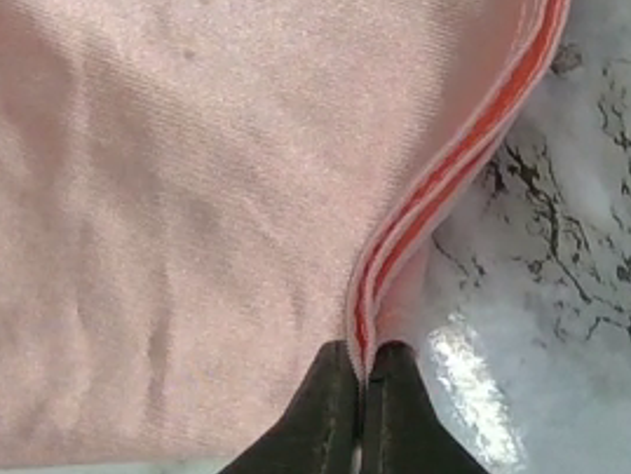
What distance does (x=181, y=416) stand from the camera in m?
0.203

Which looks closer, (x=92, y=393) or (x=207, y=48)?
(x=207, y=48)

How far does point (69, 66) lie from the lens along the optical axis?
18.4 cm

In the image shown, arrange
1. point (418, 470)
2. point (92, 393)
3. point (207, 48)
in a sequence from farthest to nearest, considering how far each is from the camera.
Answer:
point (92, 393) → point (207, 48) → point (418, 470)

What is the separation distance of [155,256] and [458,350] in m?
0.065

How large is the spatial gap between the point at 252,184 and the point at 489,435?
0.233ft

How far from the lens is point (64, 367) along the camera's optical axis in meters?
0.207

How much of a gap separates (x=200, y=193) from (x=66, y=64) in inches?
1.40

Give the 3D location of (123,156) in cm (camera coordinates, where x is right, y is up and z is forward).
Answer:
(-3.8, 1.6, 18.7)

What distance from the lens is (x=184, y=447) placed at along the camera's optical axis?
0.206 metres

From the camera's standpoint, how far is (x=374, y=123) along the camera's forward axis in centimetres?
17.1

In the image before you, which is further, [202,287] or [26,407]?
[26,407]

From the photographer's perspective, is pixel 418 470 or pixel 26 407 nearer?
pixel 418 470

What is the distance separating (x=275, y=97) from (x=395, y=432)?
0.087m

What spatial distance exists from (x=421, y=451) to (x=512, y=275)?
85 mm

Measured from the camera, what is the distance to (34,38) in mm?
184

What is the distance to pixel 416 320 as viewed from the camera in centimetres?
18.5

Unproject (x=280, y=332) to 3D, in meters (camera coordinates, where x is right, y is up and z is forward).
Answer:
(-0.007, -0.019, 0.189)

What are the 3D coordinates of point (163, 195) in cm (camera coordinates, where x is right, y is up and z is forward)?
(-3.0, 0.8, 18.8)

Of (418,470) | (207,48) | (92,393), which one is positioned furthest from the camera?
(92,393)

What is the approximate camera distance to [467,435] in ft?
0.625

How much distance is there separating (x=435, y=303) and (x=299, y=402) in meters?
0.070

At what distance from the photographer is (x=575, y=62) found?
159mm
